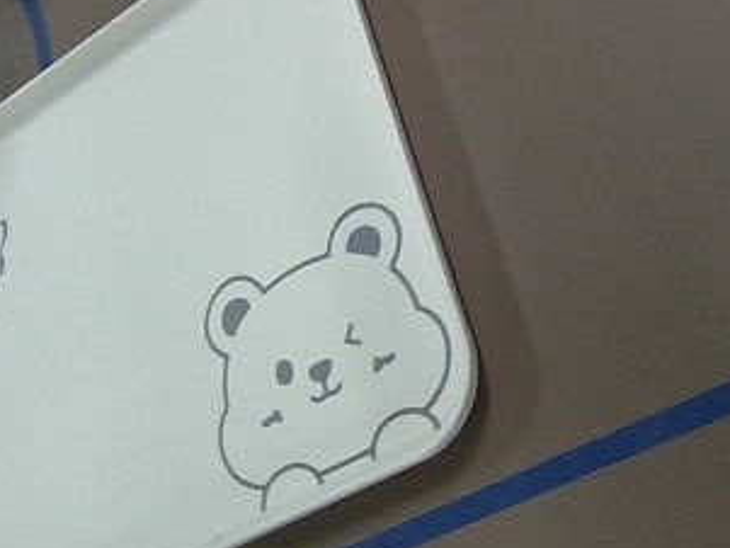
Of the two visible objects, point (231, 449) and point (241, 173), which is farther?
point (241, 173)

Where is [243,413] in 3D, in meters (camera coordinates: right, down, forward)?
(-0.049, 0.057, 0.469)

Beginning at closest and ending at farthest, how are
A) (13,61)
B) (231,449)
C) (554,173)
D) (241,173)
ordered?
(554,173) → (231,449) → (241,173) → (13,61)

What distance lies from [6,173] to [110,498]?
193 mm

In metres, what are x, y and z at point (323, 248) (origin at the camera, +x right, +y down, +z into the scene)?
(-0.017, -0.011, 0.464)

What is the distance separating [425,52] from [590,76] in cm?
7.7

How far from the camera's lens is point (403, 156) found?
1.453ft

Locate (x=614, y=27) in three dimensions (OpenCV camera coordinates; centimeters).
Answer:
(9.2, -9.1, 40.7)

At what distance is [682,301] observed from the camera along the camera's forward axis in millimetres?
372

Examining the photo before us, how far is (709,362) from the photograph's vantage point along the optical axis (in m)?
0.363

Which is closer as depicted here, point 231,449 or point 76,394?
point 231,449

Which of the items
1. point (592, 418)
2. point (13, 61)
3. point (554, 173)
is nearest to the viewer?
point (592, 418)

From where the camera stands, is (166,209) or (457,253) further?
(166,209)

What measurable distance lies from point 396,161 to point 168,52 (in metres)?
0.154

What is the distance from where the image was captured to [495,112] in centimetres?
43.0

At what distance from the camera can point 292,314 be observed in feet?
1.529

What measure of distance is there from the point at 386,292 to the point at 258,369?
0.068m

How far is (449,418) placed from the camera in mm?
407

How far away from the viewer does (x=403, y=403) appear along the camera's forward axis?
425mm

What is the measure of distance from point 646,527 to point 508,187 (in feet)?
0.439

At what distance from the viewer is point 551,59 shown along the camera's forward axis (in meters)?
0.420

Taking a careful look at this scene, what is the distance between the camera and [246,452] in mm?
465

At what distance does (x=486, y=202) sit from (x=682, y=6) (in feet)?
0.334
